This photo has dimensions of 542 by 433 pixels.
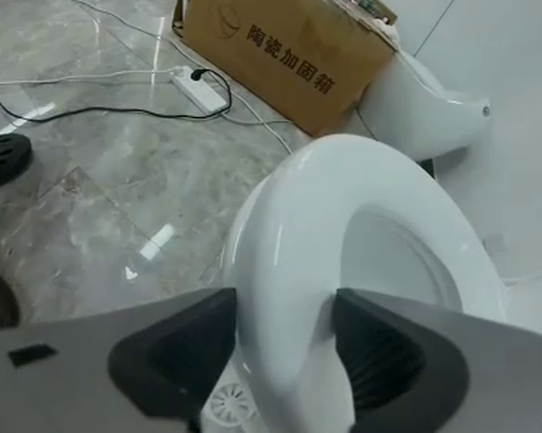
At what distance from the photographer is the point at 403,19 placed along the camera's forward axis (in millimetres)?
983

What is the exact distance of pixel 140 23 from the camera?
65.1cm

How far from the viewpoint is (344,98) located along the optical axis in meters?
0.680

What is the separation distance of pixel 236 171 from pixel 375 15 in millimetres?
1053

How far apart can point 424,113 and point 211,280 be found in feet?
3.845

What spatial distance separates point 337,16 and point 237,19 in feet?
1.155

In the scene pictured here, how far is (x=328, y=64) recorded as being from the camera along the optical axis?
1.973 ft

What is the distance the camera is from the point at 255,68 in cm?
70.2

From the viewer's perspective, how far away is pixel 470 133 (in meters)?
0.807

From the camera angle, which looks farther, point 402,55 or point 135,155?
point 402,55

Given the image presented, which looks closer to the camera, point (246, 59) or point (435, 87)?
point (246, 59)

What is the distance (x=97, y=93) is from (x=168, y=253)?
0.540 metres

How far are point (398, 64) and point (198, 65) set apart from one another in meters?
0.972

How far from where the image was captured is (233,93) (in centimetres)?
74.5

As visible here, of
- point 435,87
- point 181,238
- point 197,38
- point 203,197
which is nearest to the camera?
point 181,238

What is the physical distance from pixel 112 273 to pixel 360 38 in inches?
36.02

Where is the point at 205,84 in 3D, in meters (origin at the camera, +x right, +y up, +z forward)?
(-0.237, 0.463, 0.669)

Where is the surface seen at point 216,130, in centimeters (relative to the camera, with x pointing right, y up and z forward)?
(-18.0, 27.5, 65.8)

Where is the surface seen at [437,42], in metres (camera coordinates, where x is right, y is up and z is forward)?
(1.171, 1.163, 0.982)

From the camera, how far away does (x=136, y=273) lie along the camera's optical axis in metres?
0.439

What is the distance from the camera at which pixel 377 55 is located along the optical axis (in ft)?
1.717

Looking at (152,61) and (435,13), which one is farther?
(435,13)

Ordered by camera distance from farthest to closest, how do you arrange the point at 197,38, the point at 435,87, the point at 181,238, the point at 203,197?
the point at 435,87 > the point at 197,38 > the point at 203,197 > the point at 181,238
